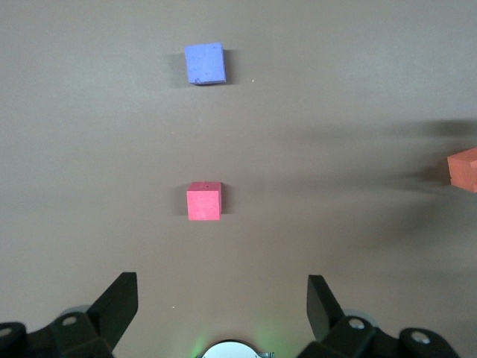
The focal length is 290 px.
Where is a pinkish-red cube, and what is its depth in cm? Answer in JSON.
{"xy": [204, 194], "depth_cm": 53.7}
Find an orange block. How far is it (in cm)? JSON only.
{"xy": [463, 163], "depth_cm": 54.0}
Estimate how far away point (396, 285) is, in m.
0.66
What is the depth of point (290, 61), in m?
0.53
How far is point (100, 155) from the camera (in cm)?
57.7
